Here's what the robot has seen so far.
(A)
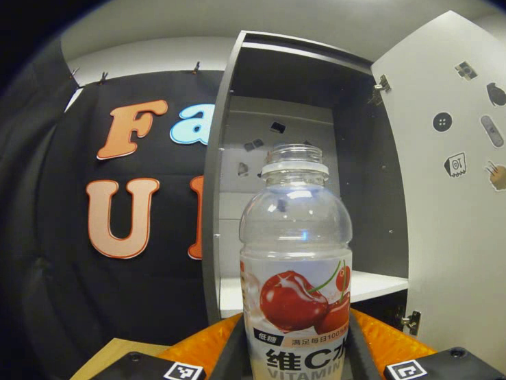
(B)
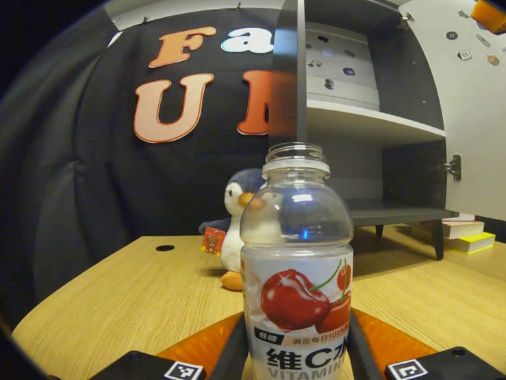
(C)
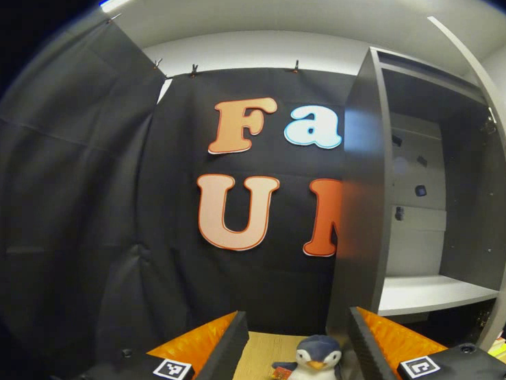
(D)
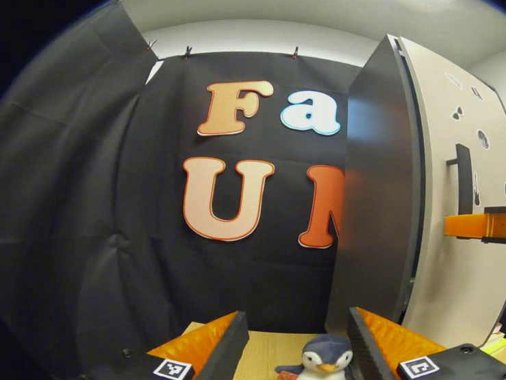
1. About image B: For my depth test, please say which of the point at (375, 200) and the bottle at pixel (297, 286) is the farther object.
The point at (375, 200).
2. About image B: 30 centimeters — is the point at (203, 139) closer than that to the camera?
No.
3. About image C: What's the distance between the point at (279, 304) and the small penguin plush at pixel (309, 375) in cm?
About 39.9 centimeters.
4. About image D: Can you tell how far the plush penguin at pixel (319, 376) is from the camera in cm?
About 26.1 centimeters.
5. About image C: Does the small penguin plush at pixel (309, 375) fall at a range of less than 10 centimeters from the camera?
No.
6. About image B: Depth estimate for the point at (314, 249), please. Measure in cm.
About 9.5 centimeters.
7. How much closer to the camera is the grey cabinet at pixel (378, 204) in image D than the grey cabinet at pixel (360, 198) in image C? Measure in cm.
7.3 centimeters.
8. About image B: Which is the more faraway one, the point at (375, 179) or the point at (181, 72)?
The point at (181, 72).
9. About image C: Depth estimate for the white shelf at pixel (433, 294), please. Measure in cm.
About 29.0 centimeters.
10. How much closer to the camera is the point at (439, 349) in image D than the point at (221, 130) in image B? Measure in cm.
69.7 centimeters.
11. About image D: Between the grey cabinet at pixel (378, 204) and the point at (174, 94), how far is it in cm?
About 91.6 centimeters.
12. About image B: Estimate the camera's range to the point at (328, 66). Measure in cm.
About 61.0 centimeters.
